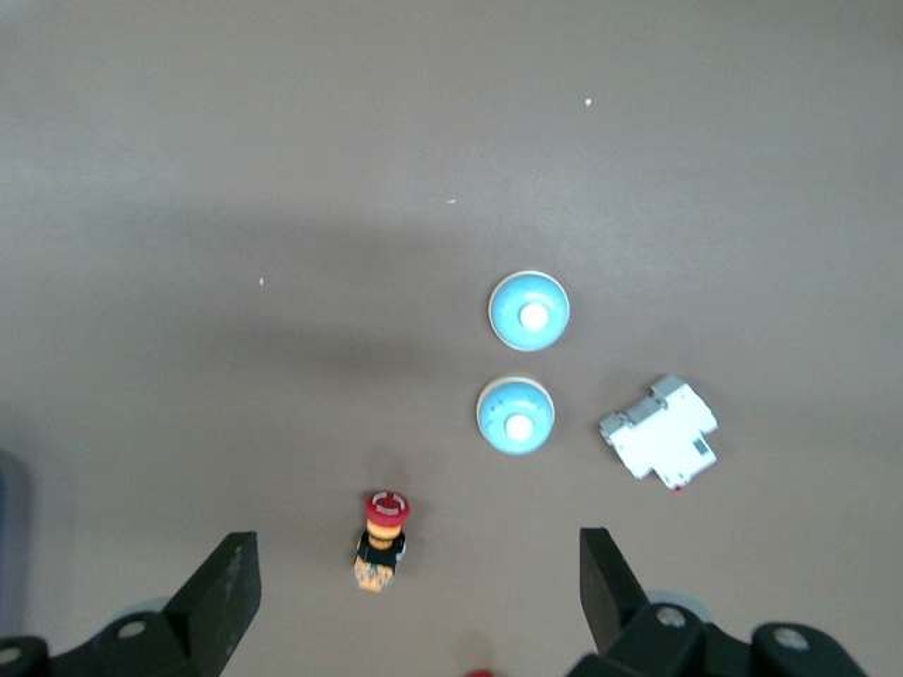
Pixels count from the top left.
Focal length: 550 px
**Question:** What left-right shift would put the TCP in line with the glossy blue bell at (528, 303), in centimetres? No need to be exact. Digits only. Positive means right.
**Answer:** 7

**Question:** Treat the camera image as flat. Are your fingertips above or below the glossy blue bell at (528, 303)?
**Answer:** below

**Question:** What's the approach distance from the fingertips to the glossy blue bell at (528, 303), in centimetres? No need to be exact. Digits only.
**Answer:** 26

